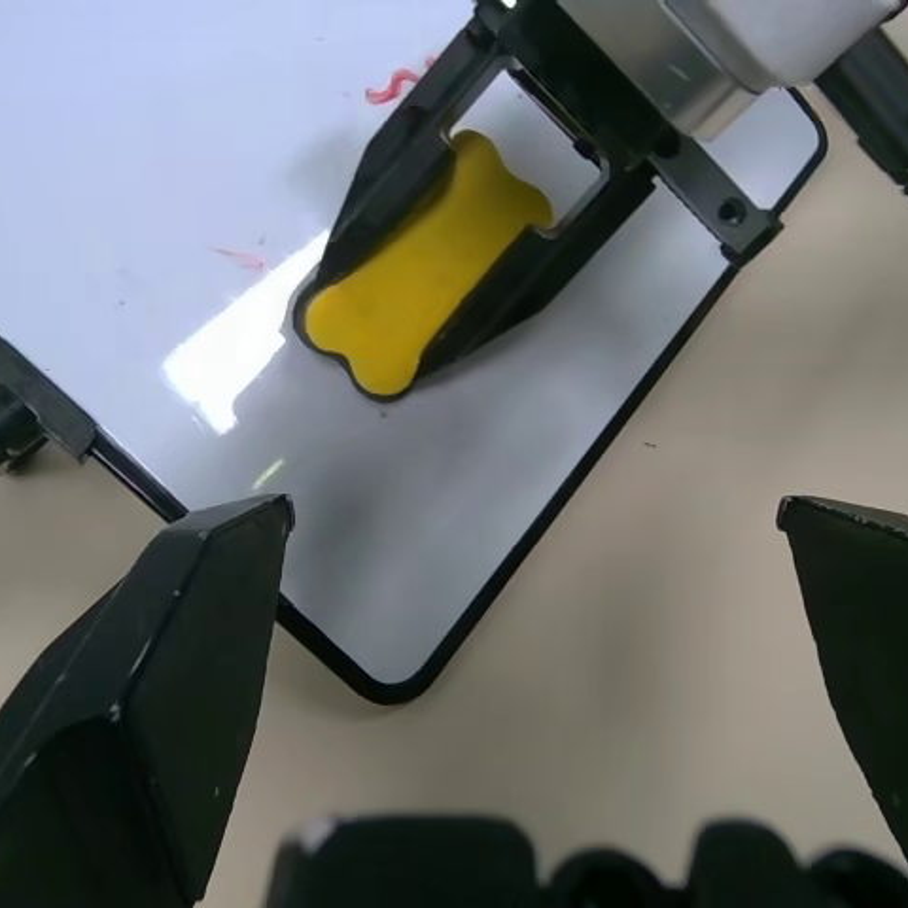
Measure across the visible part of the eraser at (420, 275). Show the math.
Physical size ≈ 5.9 cm
Endpoints: (345, 359), (511, 175)
Apparent size = sqrt((511 - 345)^2 + (359 - 175)^2) = 248 px
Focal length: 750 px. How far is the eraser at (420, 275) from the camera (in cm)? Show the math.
Distance from the camera = focal length * physical size / apparent size = 750 * 5.9 / 248 = 17.8 cm
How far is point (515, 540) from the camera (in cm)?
19.1
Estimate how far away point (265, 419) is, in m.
0.17
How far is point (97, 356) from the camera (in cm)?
16.4
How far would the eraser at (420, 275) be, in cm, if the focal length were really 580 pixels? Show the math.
Distance from the camera = focal length * physical size / apparent size = 580 * 5.9 / 248 = 13.8 cm
